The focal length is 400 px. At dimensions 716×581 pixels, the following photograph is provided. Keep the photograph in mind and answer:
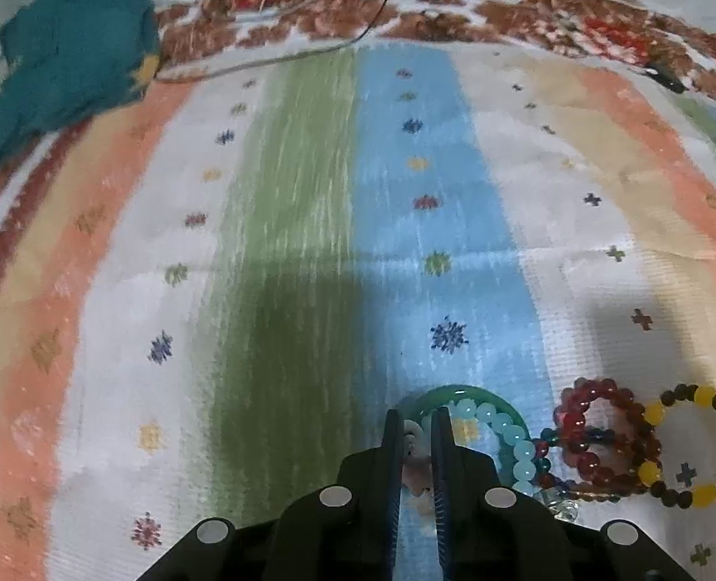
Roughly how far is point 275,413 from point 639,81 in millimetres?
692

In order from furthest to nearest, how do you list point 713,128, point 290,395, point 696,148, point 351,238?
point 713,128
point 696,148
point 351,238
point 290,395

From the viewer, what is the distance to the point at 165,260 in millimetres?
282

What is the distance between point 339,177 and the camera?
32.2 centimetres

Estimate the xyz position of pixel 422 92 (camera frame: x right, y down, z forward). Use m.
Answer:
(0.065, -0.225, 0.403)

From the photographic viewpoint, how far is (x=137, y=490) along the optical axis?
0.609ft

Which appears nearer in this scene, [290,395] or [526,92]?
[290,395]

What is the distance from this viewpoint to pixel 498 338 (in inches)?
9.05

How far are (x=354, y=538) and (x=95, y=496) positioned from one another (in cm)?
21.7

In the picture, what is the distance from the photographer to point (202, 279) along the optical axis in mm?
269

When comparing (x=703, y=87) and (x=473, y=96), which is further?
(x=703, y=87)

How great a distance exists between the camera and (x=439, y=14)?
1.801 feet

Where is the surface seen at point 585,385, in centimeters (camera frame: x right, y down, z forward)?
(13.7, 5.6, 20.6)

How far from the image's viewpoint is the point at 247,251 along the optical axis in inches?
11.11

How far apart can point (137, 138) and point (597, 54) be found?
708 mm

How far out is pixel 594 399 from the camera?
0.656 ft

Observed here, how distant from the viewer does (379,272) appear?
26.5 centimetres

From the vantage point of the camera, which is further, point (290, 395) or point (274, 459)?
point (290, 395)

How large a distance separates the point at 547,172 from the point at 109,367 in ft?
1.264

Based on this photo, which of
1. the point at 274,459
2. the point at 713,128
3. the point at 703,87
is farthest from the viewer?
the point at 703,87

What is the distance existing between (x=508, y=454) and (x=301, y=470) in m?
0.113

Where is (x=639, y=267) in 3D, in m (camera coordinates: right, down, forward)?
(0.215, -0.023, 0.249)

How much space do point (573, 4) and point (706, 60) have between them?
337mm
